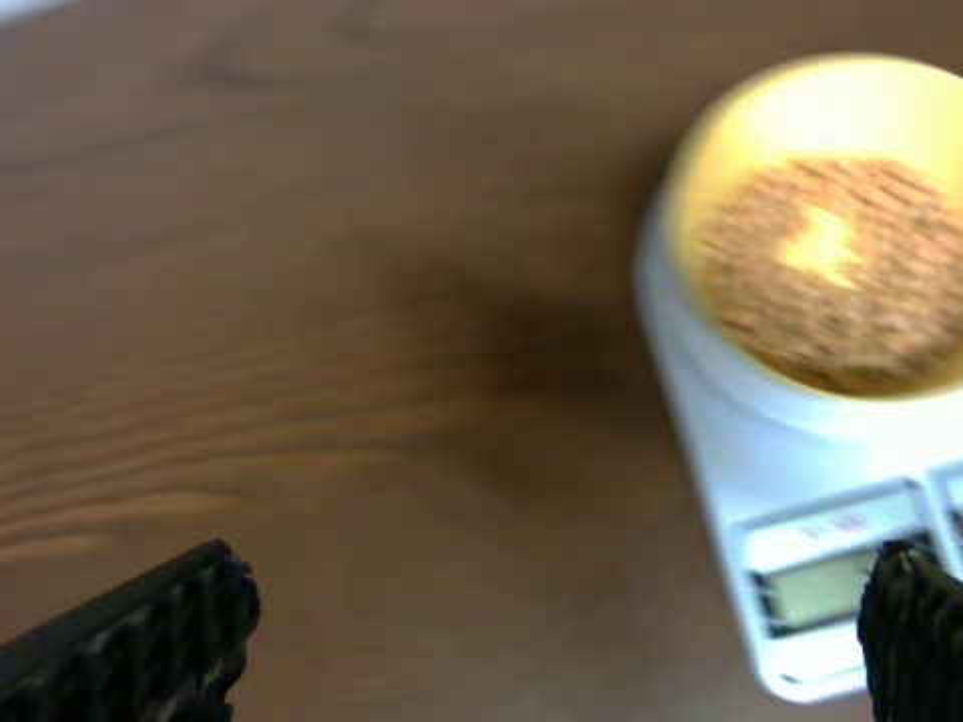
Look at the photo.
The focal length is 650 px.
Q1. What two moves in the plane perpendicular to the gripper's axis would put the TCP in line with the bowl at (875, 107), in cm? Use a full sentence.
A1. The sideways and vertical offset from the gripper's axis to the bowl at (875, 107) is 10.8 cm right and 5.3 cm up.

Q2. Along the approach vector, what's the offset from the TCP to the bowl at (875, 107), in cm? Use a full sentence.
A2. Along where the gripper points, the separation between its tips and the bowl at (875, 107) is 17.1 cm.

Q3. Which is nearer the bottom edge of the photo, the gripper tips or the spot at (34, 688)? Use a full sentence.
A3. The spot at (34, 688) is closer to the bottom edge than the gripper tips.

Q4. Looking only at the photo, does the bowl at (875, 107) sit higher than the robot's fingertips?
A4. Yes.

